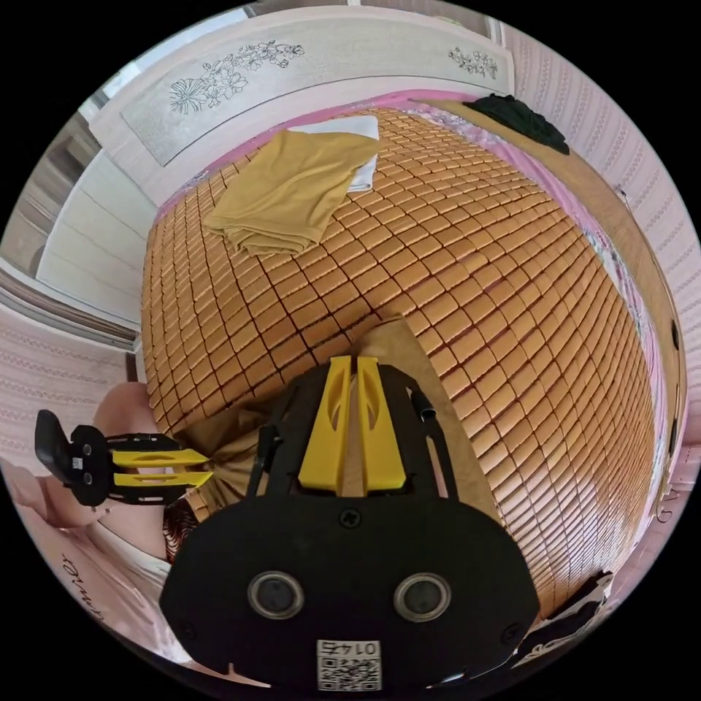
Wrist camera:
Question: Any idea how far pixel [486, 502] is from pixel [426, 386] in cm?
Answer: 15.7

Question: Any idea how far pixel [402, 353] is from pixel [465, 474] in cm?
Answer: 14.6

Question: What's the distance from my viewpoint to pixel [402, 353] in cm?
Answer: 20.1

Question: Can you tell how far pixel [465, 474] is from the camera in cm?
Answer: 17.5

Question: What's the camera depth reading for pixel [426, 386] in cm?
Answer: 19.3

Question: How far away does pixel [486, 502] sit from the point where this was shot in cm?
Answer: 16.4

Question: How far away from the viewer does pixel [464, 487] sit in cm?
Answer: 17.2

